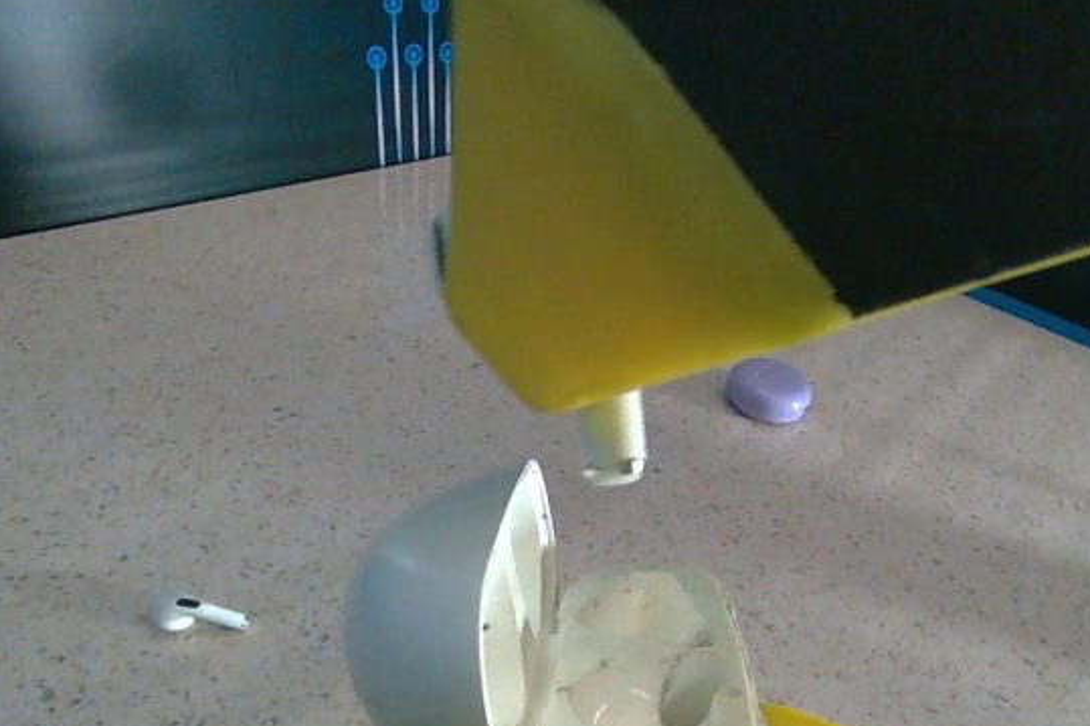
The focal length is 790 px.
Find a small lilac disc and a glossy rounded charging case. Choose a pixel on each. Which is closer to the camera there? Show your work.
Small lilac disc: at (769, 389), depth ≈ 44.7 cm
Glossy rounded charging case: at (615, 682), depth ≈ 7.4 cm
Comparison: 7.4 < 44.7
Closer: glossy rounded charging case
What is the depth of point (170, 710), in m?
0.260
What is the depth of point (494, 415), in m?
0.418
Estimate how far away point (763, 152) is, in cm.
4.4
